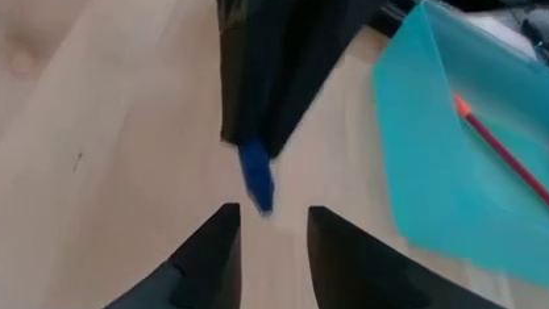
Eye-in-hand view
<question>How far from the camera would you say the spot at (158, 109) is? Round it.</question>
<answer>about 24 cm</answer>
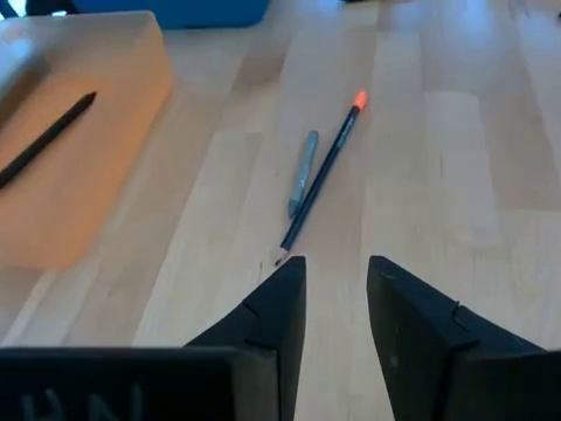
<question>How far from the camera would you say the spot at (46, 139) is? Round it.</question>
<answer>about 38 cm</answer>
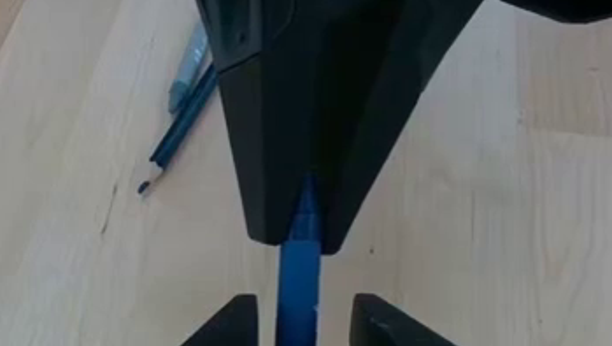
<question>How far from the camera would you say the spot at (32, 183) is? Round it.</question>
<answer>about 22 cm</answer>
